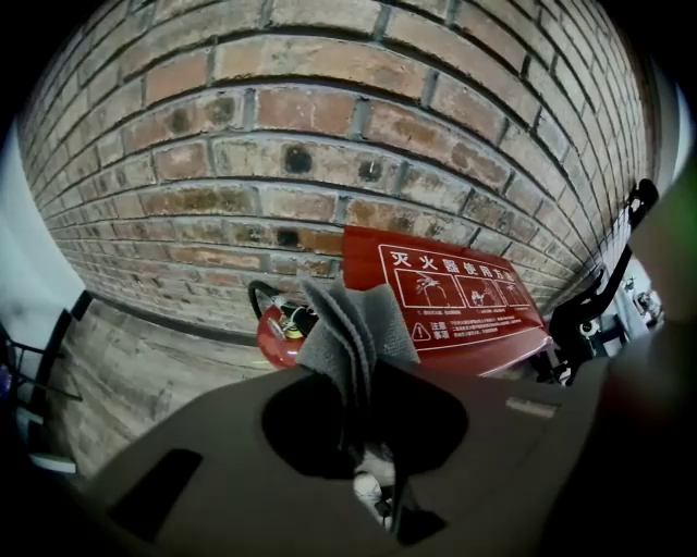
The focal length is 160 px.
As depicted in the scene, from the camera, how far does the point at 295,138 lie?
146mm

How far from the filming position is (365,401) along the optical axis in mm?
81

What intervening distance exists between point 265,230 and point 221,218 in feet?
0.239

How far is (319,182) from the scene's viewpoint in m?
0.188

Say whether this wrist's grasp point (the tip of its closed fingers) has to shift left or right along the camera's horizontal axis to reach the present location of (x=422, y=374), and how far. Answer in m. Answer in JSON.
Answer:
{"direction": "right", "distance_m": 0.023}

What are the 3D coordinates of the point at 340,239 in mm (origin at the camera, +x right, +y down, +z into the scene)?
(-18, -58, 255)

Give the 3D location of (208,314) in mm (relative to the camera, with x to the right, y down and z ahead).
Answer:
(-454, 123, 418)

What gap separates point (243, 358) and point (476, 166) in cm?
86.6

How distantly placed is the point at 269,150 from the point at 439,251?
0.256m

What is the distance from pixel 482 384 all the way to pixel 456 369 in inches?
3.87

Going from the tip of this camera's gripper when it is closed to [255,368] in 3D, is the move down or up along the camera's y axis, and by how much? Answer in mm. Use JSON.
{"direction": "down", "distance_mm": 313}

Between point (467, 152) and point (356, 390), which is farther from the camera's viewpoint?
point (467, 152)

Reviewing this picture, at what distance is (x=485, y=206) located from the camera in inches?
8.46

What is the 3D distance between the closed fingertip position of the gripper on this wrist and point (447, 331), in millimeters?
89

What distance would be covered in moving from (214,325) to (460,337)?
69.2 centimetres

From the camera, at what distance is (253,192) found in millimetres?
186

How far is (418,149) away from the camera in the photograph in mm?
161

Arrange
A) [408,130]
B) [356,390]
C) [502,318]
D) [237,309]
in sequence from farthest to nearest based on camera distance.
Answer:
[237,309], [502,318], [408,130], [356,390]

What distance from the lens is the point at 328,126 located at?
0.141 m

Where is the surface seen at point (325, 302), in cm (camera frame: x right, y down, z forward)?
(-1.4, 1.4, 8.3)

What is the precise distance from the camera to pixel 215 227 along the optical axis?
215mm

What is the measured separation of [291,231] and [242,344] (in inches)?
22.87

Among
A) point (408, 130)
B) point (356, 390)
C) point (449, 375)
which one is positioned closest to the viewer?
point (449, 375)

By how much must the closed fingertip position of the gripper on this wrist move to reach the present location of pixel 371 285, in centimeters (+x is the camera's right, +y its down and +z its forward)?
(1.2, -4.4, 4.9)

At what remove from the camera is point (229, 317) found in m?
0.424

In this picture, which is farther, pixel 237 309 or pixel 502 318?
pixel 237 309

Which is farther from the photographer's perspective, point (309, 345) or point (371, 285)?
point (371, 285)
